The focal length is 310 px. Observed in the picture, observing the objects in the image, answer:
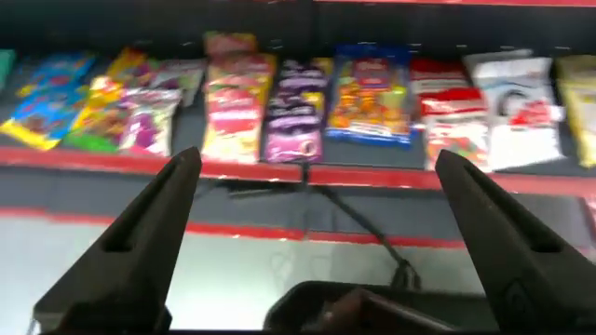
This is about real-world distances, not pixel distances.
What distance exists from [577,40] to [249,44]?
717mm

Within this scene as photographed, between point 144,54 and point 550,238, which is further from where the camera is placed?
point 144,54

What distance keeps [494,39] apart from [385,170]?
39.2 cm

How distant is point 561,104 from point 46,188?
57.05 inches

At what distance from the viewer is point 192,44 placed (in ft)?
2.371

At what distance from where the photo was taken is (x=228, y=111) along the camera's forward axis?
24.36 inches

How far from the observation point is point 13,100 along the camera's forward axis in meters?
0.737

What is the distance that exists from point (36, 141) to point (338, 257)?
911 mm

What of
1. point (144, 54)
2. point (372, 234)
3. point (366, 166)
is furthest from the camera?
point (372, 234)

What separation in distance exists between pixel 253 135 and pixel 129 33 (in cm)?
41.3

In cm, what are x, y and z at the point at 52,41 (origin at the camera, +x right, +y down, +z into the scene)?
(-61.6, -32.6, 74.9)

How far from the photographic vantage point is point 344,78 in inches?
25.01

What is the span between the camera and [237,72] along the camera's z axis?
0.664m

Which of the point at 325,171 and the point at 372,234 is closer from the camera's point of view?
the point at 325,171

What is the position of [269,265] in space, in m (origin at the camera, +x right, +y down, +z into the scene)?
(-0.104, 0.324, 1.053)

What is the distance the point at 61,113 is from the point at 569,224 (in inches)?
58.69

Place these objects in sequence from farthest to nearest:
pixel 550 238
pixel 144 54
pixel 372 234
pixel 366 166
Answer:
pixel 372 234 > pixel 144 54 > pixel 366 166 > pixel 550 238

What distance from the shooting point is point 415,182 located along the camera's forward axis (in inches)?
24.16

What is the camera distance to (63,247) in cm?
107.1

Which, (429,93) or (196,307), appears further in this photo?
(196,307)

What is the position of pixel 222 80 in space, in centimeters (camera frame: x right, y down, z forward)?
(-16.6, -19.6, 65.0)

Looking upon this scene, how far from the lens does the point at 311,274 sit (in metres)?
1.045

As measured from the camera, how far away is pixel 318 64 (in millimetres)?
671
